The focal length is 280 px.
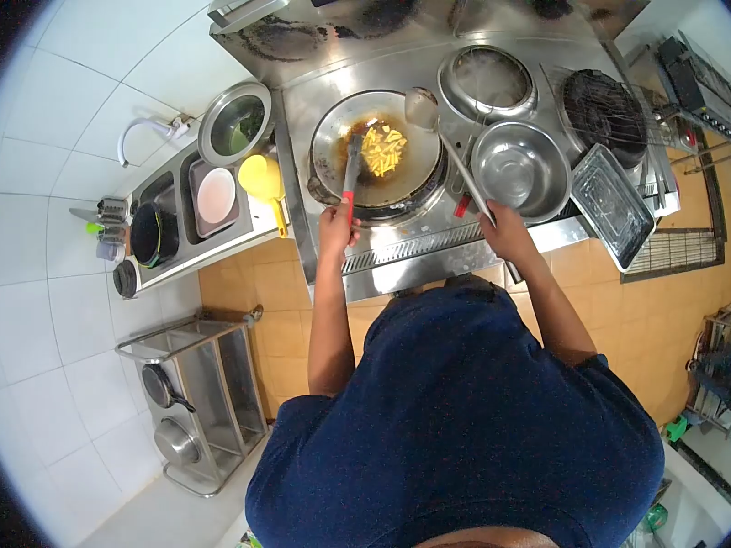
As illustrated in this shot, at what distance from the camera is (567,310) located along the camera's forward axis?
363 mm

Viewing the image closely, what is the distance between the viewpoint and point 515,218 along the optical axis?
41.7cm

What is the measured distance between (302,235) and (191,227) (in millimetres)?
572

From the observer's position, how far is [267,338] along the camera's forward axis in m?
1.683

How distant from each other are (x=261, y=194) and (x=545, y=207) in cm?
82.1

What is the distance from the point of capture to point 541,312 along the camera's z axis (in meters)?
0.392

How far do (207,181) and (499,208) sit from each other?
1041 millimetres

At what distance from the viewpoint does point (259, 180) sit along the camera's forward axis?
74.6cm

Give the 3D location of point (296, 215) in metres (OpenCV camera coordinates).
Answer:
(-0.202, -0.170, 0.788)

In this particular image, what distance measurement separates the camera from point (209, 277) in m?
1.701

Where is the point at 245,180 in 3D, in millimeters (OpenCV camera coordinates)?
(-355, -272, 737)

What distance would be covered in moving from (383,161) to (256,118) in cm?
50.8

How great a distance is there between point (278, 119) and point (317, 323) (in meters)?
0.647

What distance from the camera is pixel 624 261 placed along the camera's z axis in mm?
577

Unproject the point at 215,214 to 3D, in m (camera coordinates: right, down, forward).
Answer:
(-0.581, -0.228, 0.957)

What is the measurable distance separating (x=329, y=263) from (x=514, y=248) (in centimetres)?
31.8

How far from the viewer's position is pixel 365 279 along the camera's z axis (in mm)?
771

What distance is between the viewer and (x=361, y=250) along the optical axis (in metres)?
0.784
